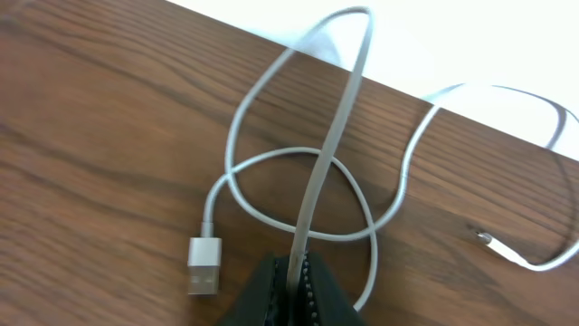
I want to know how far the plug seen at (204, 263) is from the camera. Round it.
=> 0.14 meters.
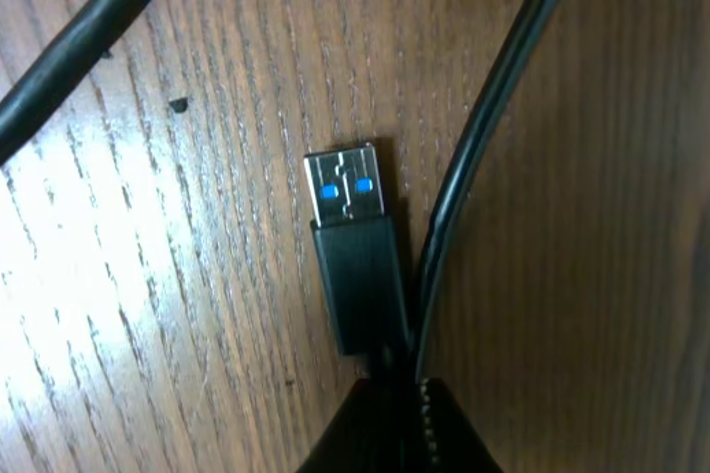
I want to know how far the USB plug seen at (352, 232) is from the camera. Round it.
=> 0.08 meters.
